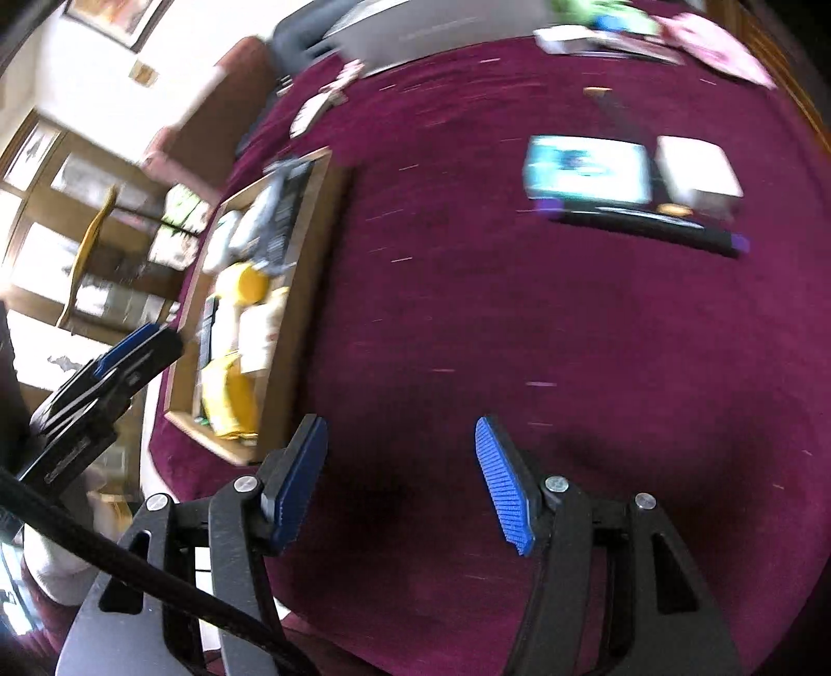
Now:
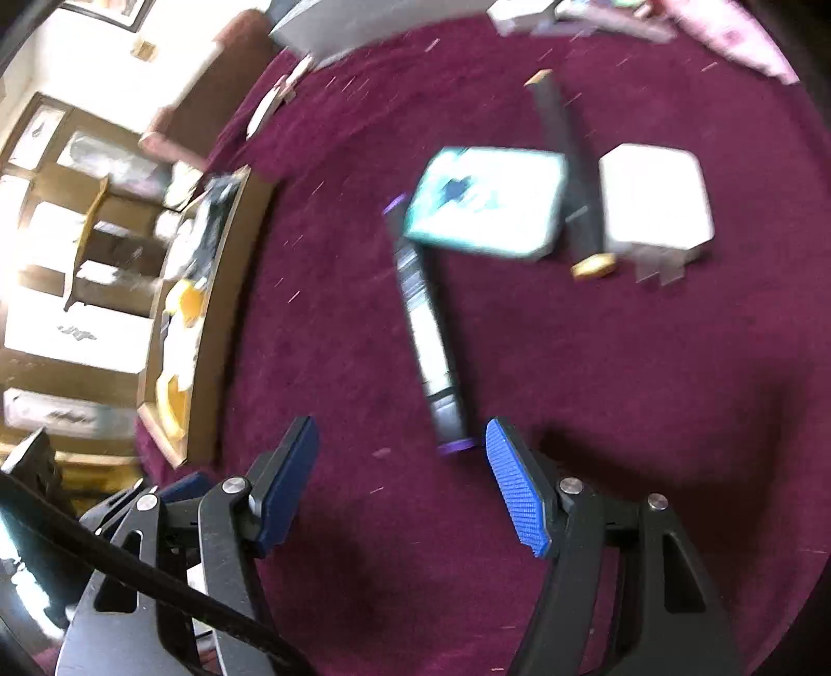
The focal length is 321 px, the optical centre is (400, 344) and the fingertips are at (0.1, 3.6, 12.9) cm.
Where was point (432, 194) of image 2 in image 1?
[551, 162]
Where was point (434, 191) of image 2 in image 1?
[552, 160]
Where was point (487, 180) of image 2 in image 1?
[590, 153]
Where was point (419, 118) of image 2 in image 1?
[497, 116]
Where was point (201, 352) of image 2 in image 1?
[284, 324]
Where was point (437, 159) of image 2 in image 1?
[538, 141]
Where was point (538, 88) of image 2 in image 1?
[599, 96]
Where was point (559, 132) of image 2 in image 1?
[627, 127]
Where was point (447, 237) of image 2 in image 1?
[572, 193]
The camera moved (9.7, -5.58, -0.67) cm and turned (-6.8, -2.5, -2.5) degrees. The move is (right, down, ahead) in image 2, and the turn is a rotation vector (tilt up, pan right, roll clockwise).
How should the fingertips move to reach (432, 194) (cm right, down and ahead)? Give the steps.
Match in image 1: (551, 162)
Lens distortion: too large to triangulate
Depth by eye: about 16.4 cm
Right of the camera: about 1.8 cm
Down from the camera: about -8.3 cm
Offset = (right, down, depth) - fingertips = (1.8, -8.3, 16.4) - (0.1, 3.6, 12.9) = (1.7, -11.9, 3.5) cm
Between the fingers? no
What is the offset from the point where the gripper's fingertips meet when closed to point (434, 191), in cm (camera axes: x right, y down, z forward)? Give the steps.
Match in image 1: (552, 160)
Lens distortion: too large to triangulate
Depth by eye: about 16.4 cm
Right of the camera: about 1.9 cm
Down from the camera: about -8.5 cm
Offset = (right, down, depth) - fingertips = (1.9, -8.5, 16.4) - (0.1, 3.6, 12.9) = (1.8, -12.1, 3.5) cm
Between the fingers? no
